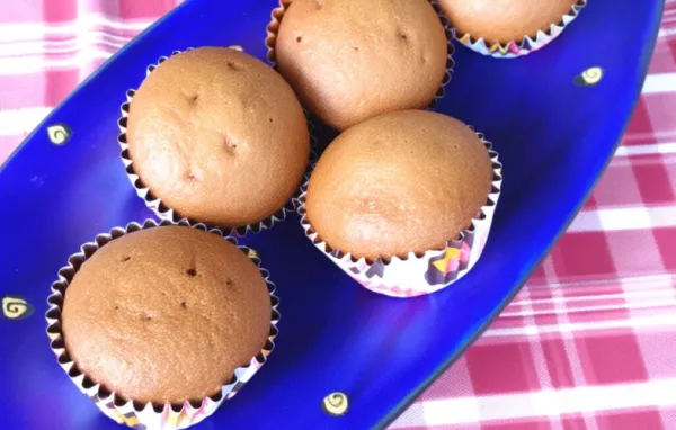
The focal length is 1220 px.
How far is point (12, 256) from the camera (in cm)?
40.5
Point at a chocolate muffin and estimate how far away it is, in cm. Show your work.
Location: (166, 314)
Edges: (62, 330), (269, 298)
Apparent size = √((269 − 62)² + (330 − 298)²) = 209 px
Physical size ≈ 6.2 cm
Depth = focal length × physical size / apparent size = 1220 × 6.2 / 209 = 36.2 cm
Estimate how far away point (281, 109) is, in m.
0.396
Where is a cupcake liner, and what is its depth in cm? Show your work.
Location: (414, 265)
Edges: (346, 271), (488, 231)
Apparent size = √((488 − 346)² + (271 − 231)²) = 148 px
Physical size ≈ 4.7 cm
Depth = focal length × physical size / apparent size = 1220 × 4.7 / 148 = 38.7 cm
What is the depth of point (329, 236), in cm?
38.8
